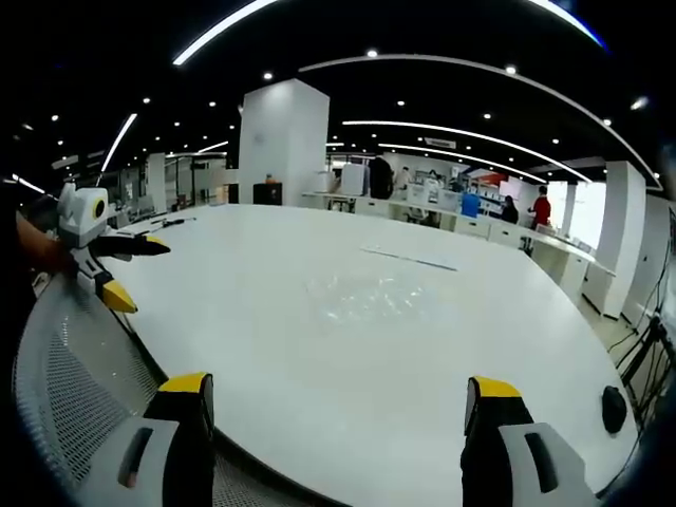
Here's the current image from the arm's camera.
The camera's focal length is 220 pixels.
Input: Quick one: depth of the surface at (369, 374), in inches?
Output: ~9 inches.
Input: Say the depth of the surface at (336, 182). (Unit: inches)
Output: ~103 inches.
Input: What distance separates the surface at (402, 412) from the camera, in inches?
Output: ~7 inches.
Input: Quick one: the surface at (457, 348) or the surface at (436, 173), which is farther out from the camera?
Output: The surface at (436, 173).
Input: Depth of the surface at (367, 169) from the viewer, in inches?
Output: ~95 inches.
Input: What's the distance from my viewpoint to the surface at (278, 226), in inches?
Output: ~35 inches.
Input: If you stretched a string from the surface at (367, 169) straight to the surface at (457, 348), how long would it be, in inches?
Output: ~99 inches.
